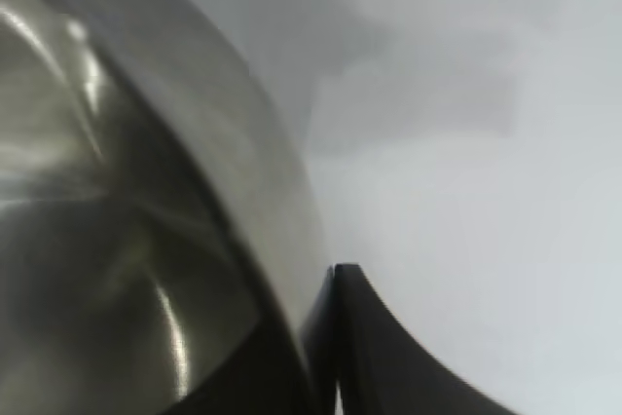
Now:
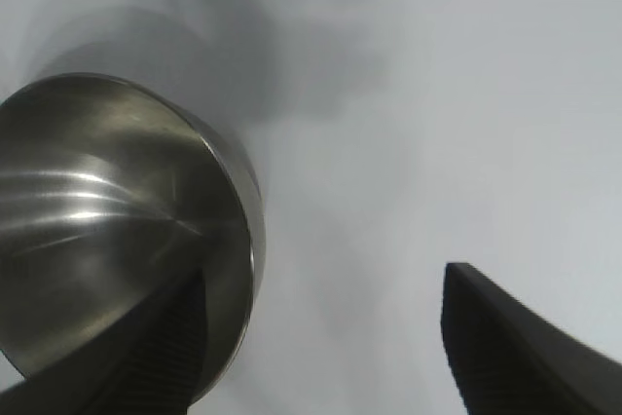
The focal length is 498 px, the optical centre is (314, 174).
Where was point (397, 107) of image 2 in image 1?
[373, 8]
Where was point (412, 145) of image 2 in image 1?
[392, 68]
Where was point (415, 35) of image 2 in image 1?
out of view
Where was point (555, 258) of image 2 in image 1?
[599, 245]
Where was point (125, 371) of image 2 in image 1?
on the gripper
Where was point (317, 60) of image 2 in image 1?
out of view
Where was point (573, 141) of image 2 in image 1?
out of view
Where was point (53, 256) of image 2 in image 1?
out of view
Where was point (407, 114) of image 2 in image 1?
[387, 18]
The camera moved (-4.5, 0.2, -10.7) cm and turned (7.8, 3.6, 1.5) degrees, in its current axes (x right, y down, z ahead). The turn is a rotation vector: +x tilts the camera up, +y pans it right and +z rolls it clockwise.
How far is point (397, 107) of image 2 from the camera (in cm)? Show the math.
In image 1: (373, 8)
Lens distortion: small
With the camera's turn undone = (373, 8) rotated by (-7.8, -3.6, -1.5) degrees = (337, 80)
Shift in x = 337 − 397 = -60 px
Pixels from centre = 337 − 314 = 23 px
Depth = (focal length × move right − pixels from centre × move ahead) / shift = (498 × (-4.5) − 23 × (-10.7)) / (-60) = (-2241 − (-246.1)) / (-60) = -1994.9 / (-60) = 33.2 cm
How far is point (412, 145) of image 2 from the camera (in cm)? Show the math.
In image 1: (392, 68)
Lens distortion: small
With the camera's turn undone = (392, 68) rotated by (-7.8, -3.6, -1.5) degrees = (357, 136)
Shift in x = 357 − 412 = -55 px
Pixels from centre = 357 − 314 = 43 px
Depth = (focal length × move right − pixels from centre × move ahead) / shift = (498 × (-4.5) − 43 × (-10.7)) / (-55) = (-2241 − (-460.1)) / (-55) = -1780.9 / (-55) = 32.4 cm
